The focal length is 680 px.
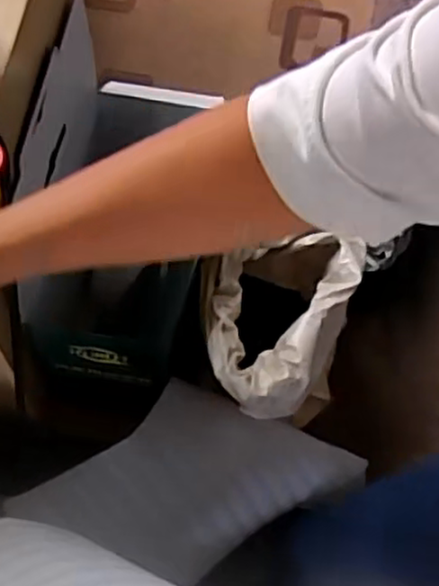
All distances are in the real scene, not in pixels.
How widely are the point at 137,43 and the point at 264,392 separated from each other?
3.579 ft

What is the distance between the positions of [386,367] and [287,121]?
1.107m

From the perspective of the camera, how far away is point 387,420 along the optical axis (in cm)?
133.8

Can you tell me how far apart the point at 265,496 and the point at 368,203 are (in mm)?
870

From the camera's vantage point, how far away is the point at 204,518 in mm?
1046

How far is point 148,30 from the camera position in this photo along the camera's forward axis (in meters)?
1.666

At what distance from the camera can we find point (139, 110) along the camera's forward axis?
105.4 cm

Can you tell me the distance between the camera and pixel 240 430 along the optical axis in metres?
1.113

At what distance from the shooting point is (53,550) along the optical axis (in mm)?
648

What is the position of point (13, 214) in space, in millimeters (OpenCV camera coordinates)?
(-109, -41, 354)

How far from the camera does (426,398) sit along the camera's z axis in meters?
1.333

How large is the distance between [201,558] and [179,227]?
86.0cm

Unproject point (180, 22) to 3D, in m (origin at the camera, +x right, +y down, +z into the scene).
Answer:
(-0.099, -0.624, 1.669)

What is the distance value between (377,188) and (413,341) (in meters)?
1.091

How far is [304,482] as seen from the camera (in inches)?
45.67

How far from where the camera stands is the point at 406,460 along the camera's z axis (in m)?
1.292

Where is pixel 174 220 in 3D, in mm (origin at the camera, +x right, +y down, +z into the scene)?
(-25, -36, 360)
